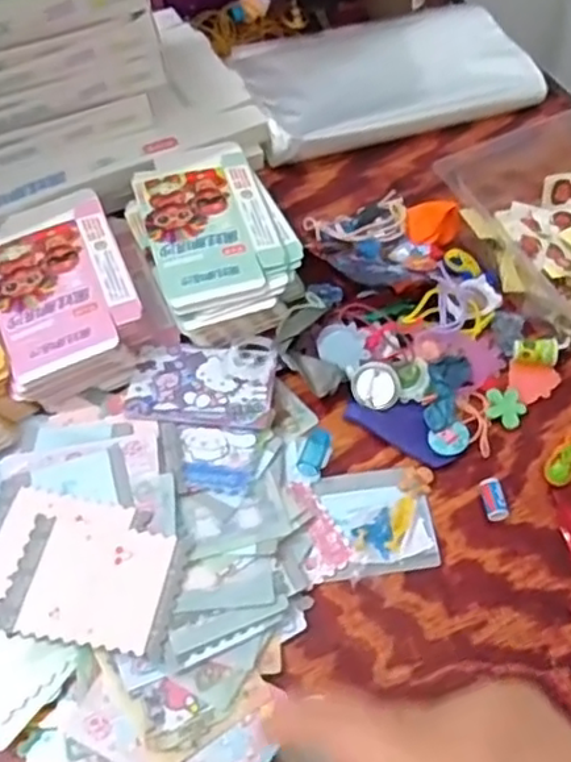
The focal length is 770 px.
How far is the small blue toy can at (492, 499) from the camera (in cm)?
44.7
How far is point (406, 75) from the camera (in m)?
0.651
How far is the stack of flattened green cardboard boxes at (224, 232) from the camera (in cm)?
53.7
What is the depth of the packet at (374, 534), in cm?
43.9
